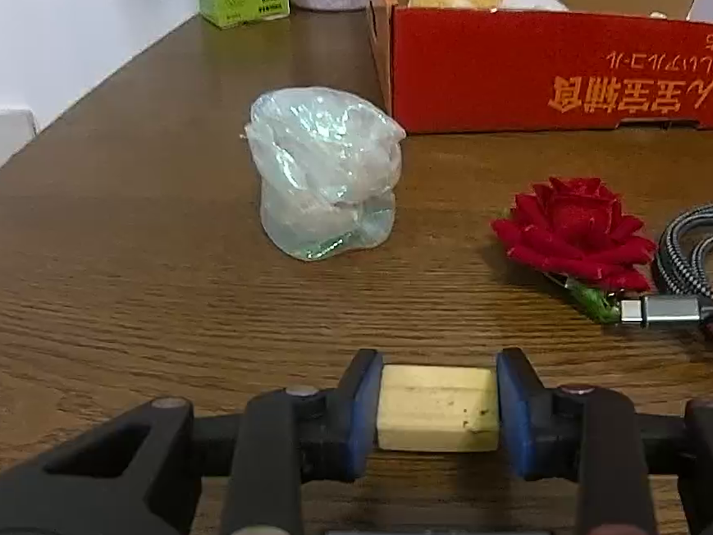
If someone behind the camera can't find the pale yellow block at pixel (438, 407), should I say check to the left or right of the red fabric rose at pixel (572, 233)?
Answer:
Left.
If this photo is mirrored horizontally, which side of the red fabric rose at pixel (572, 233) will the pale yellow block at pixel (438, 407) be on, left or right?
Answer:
Right.
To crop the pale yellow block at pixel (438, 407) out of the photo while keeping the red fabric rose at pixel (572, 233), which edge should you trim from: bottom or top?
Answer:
Bottom.
